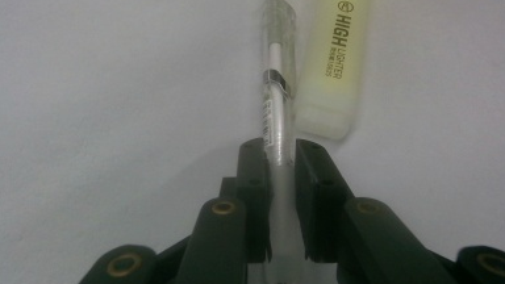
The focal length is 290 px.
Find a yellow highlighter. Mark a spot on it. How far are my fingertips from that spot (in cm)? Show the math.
Where the fingertips would meet: at (276, 165), depth ~ 11.4 cm
Yellow highlighter: at (334, 53), depth ~ 11.9 cm
Ahead = object depth - fingertip depth = 11.9 - 11.4 = 0.5 cm
Right of the fingertips ~ 2.5 cm
Down from the fingertips ~ -4.6 cm
Distance = sqrt(ahead**2 + right**2 + down**2) = sqrt(0.5**2 + 2.5**2 + (-4.6)**2) = 5.3 cm
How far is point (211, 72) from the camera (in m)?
0.131
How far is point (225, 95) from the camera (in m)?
0.127
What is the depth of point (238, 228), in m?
0.064
